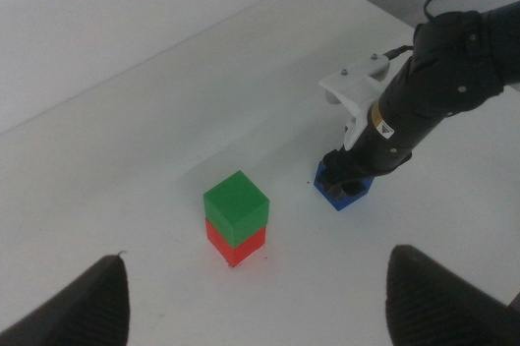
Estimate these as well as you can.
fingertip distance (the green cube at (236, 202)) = 338 millimeters
